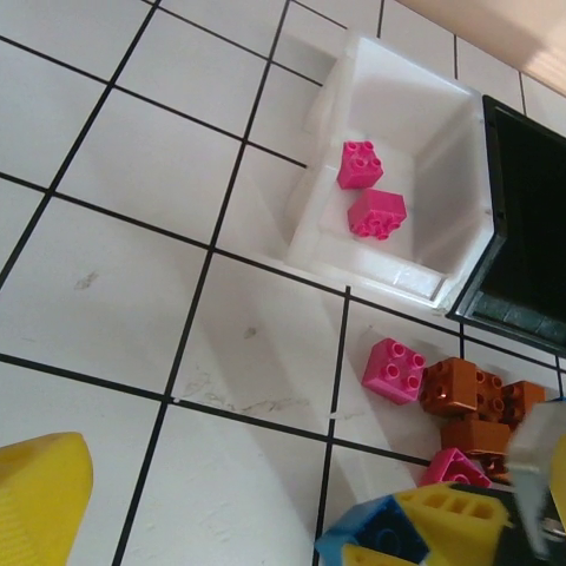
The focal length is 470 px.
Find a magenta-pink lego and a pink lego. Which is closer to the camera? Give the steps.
Magenta-pink lego: at (360, 171), depth ≈ 35.8 cm
Pink lego: at (394, 368), depth ≈ 29.5 cm
Depths: 29.5 < 35.8
Answer: pink lego
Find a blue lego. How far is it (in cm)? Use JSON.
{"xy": [376, 525], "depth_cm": 22.2}
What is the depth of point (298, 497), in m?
0.259
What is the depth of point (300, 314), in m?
0.309
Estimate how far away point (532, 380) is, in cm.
37.0
